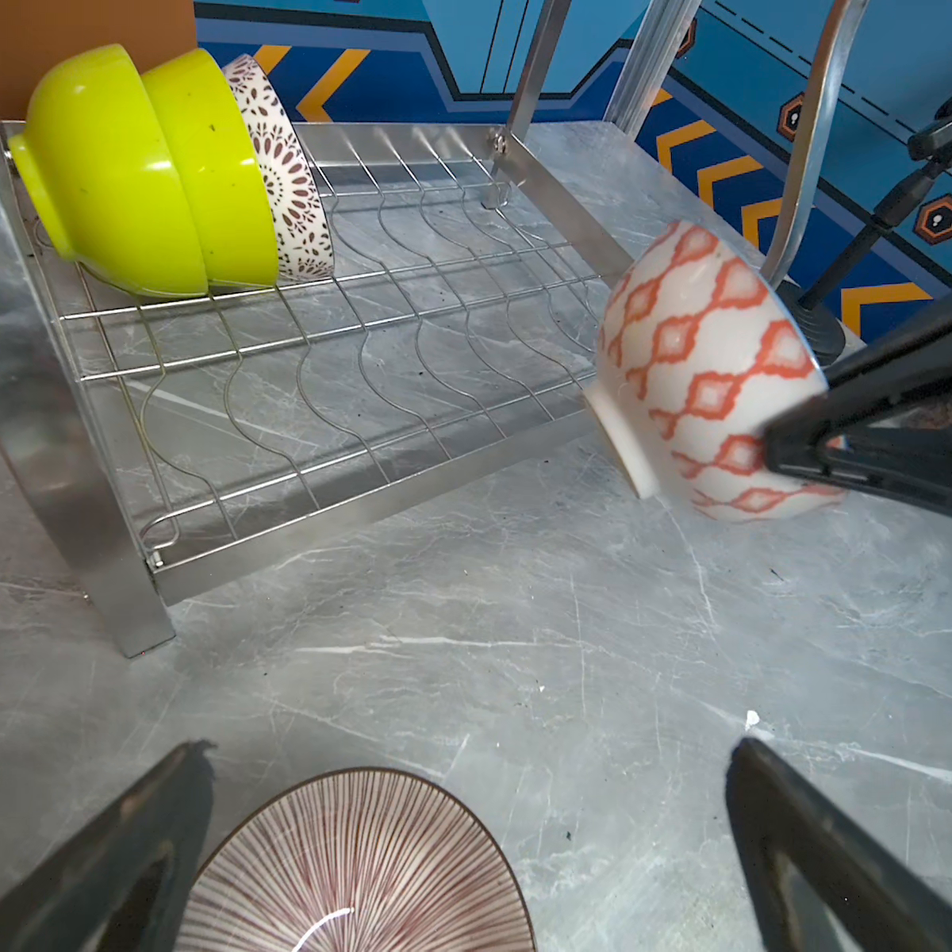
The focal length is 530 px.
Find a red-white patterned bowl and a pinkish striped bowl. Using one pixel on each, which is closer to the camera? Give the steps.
Red-white patterned bowl: pixel (708, 370), depth ~ 16.5 cm
Pinkish striped bowl: pixel (361, 865), depth ~ 19.7 cm
Comparison: 16.5 < 19.7
Answer: red-white patterned bowl
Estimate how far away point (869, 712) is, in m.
0.322
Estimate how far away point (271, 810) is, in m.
0.168
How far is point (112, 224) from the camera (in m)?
0.244
